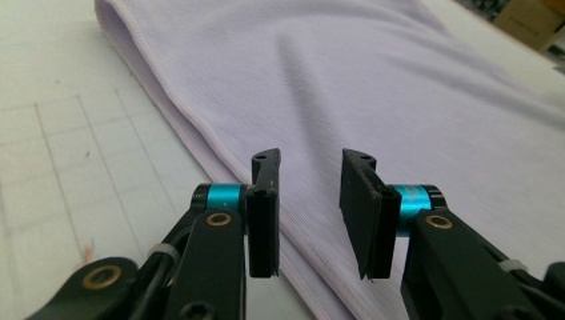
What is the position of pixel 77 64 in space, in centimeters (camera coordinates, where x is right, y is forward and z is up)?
(-12.8, 17.9, 6.0)

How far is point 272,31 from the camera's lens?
0.832 ft

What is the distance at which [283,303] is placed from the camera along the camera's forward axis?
0.404ft

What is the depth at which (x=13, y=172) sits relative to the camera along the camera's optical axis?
0.422 feet

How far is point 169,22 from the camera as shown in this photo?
0.712 ft

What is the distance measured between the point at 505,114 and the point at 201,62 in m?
0.281

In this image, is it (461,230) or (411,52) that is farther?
(411,52)

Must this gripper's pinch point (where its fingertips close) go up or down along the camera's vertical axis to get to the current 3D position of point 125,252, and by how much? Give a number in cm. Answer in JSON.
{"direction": "down", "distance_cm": 3.1}

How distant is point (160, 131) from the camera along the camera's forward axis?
16.3 centimetres

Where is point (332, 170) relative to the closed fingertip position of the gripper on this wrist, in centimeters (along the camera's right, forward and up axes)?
(2.0, 6.0, 0.1)

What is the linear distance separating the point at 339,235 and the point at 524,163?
7.74 inches

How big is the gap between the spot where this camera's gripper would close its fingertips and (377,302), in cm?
5.6

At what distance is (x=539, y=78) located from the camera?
0.365m

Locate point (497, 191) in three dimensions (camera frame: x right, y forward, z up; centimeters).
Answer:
(15.3, 20.4, -2.2)

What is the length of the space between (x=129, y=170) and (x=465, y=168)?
221 millimetres

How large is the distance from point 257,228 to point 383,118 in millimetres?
176

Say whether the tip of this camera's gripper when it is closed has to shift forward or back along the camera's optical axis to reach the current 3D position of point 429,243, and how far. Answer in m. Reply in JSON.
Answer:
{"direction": "back", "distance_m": 0.050}

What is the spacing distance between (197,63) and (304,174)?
113 millimetres

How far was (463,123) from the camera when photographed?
245 millimetres

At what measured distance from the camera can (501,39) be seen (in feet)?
1.399

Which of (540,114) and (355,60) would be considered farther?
(540,114)

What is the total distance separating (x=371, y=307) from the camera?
0.385 feet

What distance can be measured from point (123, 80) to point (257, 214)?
15.5cm

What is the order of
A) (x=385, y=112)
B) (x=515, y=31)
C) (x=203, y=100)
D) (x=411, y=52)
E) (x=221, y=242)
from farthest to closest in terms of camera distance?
1. (x=515, y=31)
2. (x=411, y=52)
3. (x=385, y=112)
4. (x=203, y=100)
5. (x=221, y=242)

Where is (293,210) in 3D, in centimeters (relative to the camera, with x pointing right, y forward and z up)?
(0.6, 15.0, -2.6)

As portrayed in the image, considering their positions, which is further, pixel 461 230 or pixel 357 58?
pixel 357 58

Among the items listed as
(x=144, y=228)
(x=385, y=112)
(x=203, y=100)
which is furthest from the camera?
(x=385, y=112)
